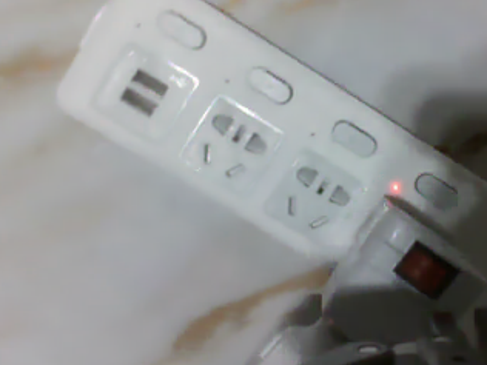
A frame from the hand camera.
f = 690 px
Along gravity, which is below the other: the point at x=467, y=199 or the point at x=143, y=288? point at x=143, y=288
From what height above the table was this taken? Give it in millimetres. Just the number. 324
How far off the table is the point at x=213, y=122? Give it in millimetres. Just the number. 31
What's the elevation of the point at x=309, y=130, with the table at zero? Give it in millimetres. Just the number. 31
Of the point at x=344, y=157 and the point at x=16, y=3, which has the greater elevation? point at x=344, y=157
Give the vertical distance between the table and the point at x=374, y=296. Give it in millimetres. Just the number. 91
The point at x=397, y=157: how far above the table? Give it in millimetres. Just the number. 31
